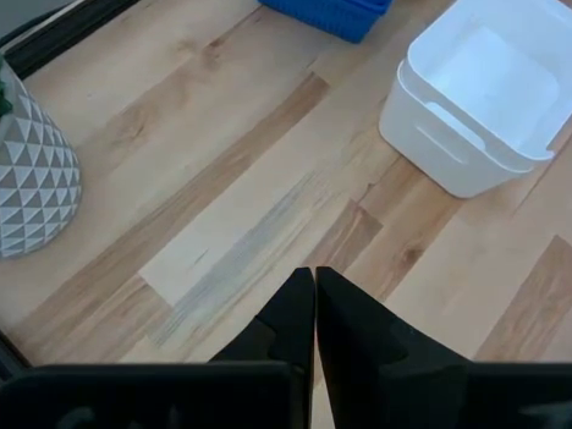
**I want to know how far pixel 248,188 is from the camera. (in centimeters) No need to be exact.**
37 centimeters

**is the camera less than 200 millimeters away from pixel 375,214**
No

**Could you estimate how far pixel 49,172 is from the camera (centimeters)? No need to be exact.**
28 centimeters

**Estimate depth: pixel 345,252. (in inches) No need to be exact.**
14 inches

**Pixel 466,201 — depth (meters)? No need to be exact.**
0.40 meters

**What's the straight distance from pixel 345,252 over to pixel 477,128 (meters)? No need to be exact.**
0.15 meters

